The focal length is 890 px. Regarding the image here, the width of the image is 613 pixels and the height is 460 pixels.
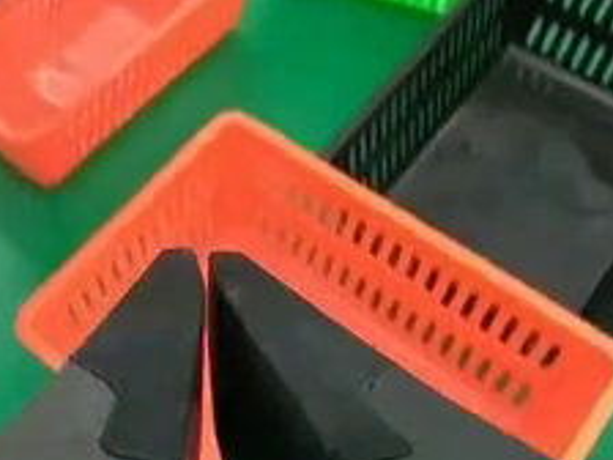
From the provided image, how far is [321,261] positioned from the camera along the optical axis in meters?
0.339

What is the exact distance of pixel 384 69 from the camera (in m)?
0.413

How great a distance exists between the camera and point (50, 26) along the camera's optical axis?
405 millimetres

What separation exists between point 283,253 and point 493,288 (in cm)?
8.5

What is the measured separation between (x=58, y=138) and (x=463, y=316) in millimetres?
158

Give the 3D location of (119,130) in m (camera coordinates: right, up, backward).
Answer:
(-0.082, 0.043, -0.381)

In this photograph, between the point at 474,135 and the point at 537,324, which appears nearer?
the point at 537,324

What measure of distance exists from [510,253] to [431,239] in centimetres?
7.8

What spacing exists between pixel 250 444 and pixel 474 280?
0.222m

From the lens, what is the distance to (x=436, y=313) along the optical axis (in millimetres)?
321

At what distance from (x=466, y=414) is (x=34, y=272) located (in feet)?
0.968

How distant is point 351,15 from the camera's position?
42.9 centimetres

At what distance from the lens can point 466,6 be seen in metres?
0.363

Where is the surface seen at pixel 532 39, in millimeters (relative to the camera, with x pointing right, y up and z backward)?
(97, 85, -413)

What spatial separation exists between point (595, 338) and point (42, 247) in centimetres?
19.9

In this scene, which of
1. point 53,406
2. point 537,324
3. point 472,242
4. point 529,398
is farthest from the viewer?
point 472,242

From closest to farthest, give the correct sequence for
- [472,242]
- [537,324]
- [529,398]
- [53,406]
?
[53,406]
[537,324]
[529,398]
[472,242]

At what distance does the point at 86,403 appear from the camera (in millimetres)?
68

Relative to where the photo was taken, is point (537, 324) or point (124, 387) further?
point (537, 324)

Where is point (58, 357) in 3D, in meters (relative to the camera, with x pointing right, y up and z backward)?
(-0.076, -0.040, -0.269)

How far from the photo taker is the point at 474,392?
1.096 feet

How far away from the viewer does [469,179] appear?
15.08 inches

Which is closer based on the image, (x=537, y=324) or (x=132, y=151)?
(x=537, y=324)
